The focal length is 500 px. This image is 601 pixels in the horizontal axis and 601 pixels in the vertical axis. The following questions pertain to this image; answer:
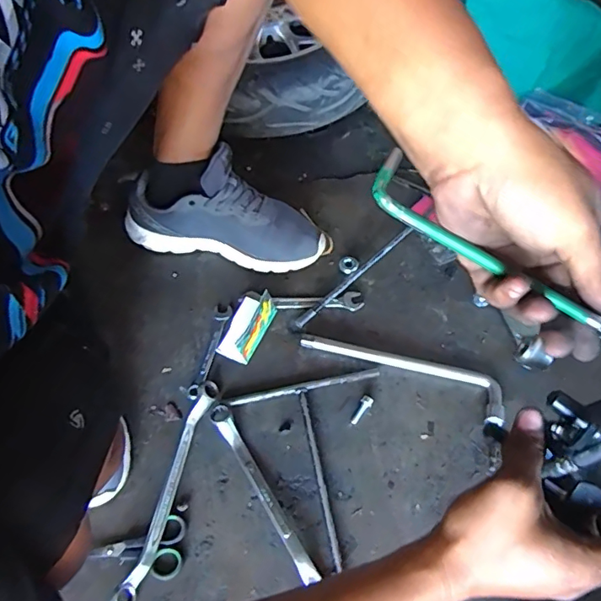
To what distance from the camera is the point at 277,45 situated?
2.967 feet

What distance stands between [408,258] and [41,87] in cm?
51.4

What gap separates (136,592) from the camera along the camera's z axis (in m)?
0.480

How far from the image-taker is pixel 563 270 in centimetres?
28.7

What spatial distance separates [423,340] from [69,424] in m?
0.473

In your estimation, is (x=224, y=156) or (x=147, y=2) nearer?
(x=147, y=2)

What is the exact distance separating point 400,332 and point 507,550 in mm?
404

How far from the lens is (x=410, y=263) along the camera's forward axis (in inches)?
28.13

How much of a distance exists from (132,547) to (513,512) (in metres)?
0.406

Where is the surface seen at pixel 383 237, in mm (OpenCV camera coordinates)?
(123, -89, 732)

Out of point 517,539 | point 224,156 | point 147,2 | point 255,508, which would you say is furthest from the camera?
point 224,156

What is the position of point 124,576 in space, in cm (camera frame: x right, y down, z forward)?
(-17.5, 27.6, 48.3)

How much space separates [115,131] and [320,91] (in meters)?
0.388

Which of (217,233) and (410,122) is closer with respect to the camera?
(410,122)

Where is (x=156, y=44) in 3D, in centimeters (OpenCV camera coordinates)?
(-12.1, -21.6, 46.8)

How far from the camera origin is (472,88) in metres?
0.256

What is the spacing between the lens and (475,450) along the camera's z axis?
0.553 meters

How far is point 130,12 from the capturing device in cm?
44.5

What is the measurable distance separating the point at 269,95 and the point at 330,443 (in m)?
0.517

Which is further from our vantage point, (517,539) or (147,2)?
(147,2)

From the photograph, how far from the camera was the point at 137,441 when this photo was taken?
576mm

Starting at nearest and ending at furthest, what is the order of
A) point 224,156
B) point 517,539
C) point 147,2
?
point 517,539
point 147,2
point 224,156

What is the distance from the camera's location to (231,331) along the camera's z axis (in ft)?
2.156
